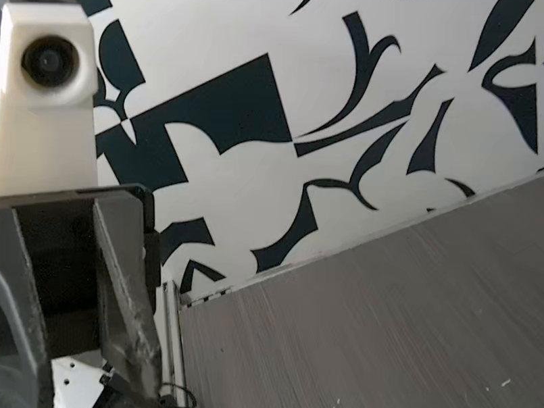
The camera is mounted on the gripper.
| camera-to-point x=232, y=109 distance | 661 mm |
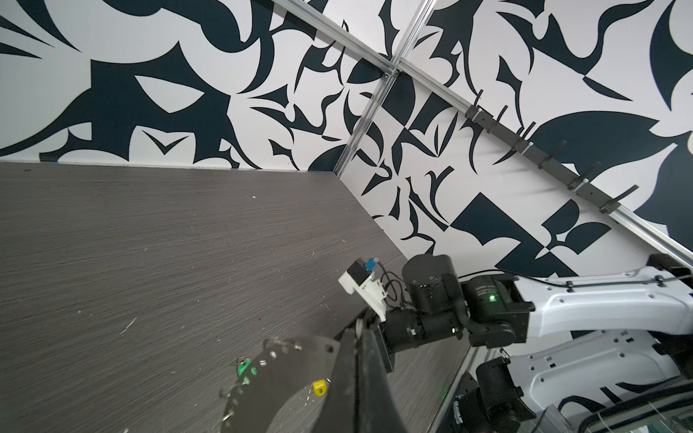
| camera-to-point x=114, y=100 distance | 474 mm |
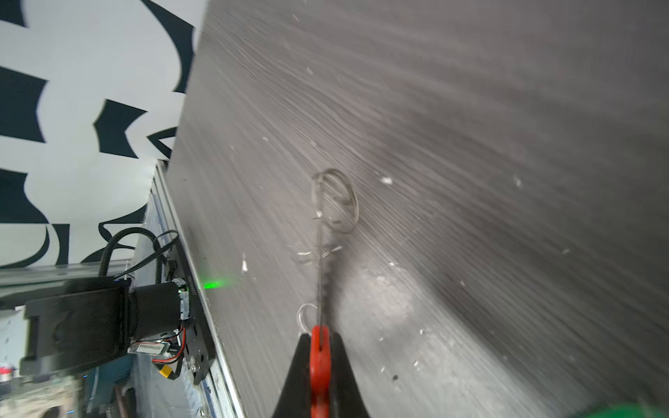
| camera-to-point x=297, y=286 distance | 191 mm |
